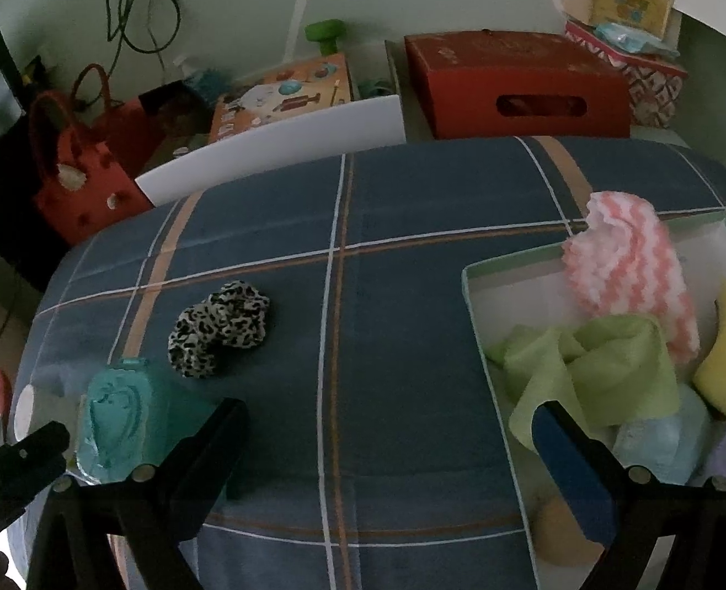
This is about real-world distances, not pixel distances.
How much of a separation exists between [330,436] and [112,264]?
0.38m

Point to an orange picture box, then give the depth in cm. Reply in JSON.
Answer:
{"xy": [283, 100], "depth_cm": 43.9}

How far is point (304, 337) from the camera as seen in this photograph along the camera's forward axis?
0.793ft

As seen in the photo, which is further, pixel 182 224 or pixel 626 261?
pixel 182 224

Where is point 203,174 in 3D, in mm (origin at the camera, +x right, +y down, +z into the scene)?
(-227, -169, 420)

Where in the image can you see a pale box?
[470,299]

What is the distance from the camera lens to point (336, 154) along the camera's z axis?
0.41m

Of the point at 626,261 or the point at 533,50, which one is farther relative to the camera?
the point at 533,50

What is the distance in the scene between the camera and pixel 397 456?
0.601ft

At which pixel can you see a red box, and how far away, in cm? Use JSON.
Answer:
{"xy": [514, 84], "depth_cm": 36.5}

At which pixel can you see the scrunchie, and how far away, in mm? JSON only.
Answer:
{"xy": [219, 327], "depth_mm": 232}

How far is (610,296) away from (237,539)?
0.912 ft

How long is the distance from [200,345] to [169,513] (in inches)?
7.12

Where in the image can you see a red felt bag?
[85, 177]

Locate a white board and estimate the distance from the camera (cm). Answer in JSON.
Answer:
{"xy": [271, 155], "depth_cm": 40.2}

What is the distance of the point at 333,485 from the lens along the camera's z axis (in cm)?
18.1

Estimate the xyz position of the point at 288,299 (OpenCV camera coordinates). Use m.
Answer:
(-0.058, 0.004, 0.263)

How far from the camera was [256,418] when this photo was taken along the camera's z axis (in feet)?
0.71

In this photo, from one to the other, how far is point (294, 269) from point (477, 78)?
349 mm

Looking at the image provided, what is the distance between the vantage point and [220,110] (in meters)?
0.47

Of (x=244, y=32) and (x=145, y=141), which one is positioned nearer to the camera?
(x=145, y=141)

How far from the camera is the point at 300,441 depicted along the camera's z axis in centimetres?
20.1

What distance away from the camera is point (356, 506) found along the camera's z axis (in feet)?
0.56
